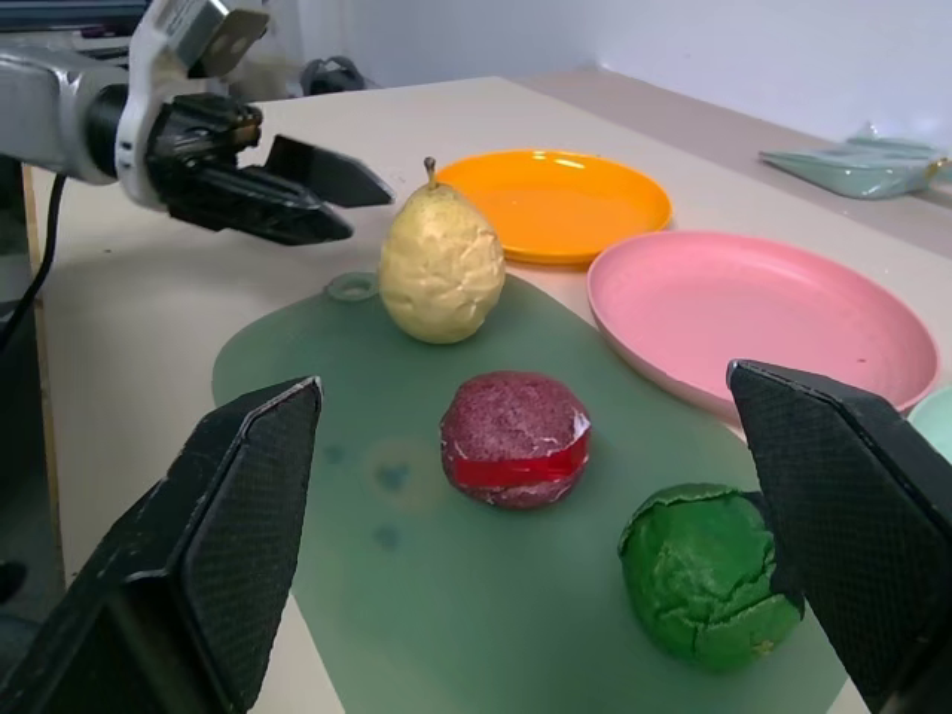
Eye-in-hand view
Input: Quick one: depth of the pale yellow pear at (441, 275) in cm?
Output: 29.9
Input: Teleop here, how wide is the pale yellow pear at (441, 275) so I can set the jaws in cm?
Output: 6.6
